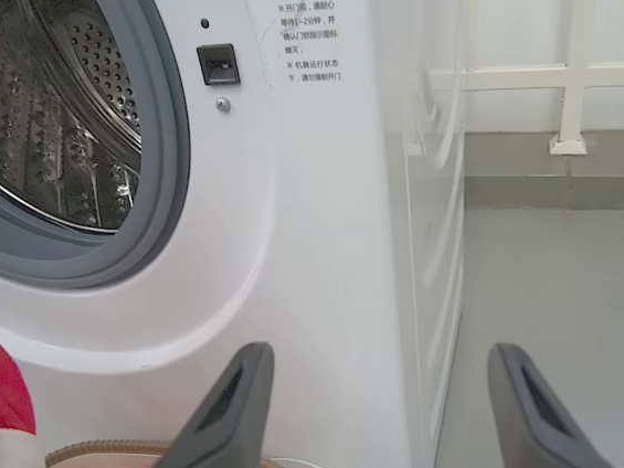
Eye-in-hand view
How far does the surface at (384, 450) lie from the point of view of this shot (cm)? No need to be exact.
Close to 44 centimetres.
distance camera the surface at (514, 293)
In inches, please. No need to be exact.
Around 35 inches.
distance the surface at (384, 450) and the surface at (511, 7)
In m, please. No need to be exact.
About 1.06 metres.
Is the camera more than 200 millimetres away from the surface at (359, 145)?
yes
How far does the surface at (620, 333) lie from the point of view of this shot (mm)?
I'd say 752 millimetres.
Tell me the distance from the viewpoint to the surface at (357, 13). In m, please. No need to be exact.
Its depth is about 0.28 metres.
